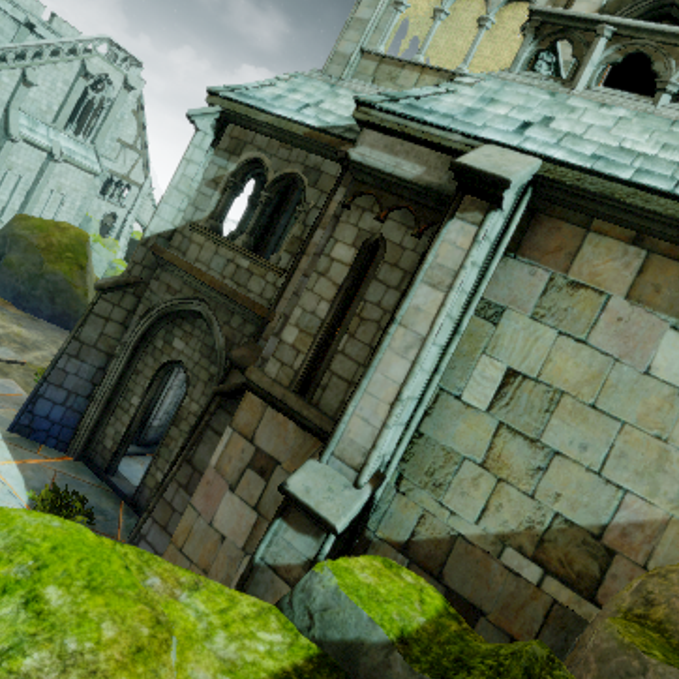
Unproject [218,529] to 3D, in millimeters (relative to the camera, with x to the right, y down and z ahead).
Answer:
(-1751, 2610, 8844)

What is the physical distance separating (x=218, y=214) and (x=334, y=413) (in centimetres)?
585

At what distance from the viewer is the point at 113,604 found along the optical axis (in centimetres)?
312

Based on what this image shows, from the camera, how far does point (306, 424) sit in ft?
27.7

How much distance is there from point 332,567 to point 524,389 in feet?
13.3

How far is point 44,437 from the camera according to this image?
12766 mm

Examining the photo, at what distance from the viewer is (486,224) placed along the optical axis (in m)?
7.09

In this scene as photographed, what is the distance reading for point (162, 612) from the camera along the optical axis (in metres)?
3.27

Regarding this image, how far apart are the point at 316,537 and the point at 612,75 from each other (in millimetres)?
21973

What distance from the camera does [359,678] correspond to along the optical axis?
3.80 metres

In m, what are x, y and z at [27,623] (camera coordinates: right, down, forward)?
(-1.41, 1.25, 2.79)

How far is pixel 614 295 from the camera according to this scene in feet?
23.8

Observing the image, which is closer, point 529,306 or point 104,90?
point 529,306

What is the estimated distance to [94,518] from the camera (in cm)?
1124

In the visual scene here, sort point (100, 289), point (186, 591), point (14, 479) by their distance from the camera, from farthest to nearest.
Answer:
point (100, 289), point (14, 479), point (186, 591)

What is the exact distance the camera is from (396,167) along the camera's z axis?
8182 millimetres

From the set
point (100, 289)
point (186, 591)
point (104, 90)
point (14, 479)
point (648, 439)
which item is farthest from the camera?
point (104, 90)

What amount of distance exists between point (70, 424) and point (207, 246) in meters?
4.92

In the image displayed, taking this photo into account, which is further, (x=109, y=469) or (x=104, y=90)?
(x=104, y=90)

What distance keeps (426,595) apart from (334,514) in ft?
8.68

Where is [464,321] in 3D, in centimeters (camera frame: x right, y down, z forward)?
(149, -27, 761)

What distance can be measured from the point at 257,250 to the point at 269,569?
380 inches

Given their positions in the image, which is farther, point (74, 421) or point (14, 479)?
point (74, 421)
